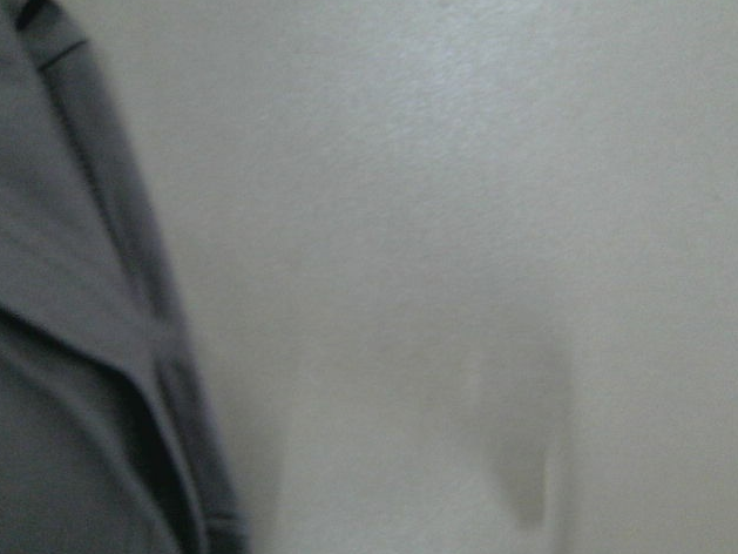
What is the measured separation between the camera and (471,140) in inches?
6.50

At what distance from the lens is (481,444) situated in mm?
165

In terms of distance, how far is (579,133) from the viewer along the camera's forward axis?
0.559 feet

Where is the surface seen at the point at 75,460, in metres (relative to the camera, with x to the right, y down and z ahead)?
(-0.077, 0.048, 0.142)

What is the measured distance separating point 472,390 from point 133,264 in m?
0.104

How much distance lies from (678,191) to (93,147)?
0.582 feet

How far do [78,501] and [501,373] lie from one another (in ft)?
0.403

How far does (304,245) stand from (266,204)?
0.62 inches

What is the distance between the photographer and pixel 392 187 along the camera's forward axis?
0.161m

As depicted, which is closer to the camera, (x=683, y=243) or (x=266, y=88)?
(x=266, y=88)

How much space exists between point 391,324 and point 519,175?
0.199 ft

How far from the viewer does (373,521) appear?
16.0 cm

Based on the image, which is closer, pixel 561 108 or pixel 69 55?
pixel 69 55

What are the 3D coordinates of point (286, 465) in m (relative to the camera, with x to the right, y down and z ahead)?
(-0.024, 0.054, 0.156)

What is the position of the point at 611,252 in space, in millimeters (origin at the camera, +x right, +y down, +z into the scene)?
(77, -8, 172)

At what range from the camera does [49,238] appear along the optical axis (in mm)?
142

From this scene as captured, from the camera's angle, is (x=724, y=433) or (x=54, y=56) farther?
(x=724, y=433)

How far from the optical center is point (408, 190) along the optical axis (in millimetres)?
162

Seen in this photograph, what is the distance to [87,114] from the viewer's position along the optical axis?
14.5 centimetres

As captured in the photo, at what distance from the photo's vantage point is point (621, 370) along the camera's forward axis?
0.172 metres

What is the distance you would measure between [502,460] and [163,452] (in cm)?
9.9
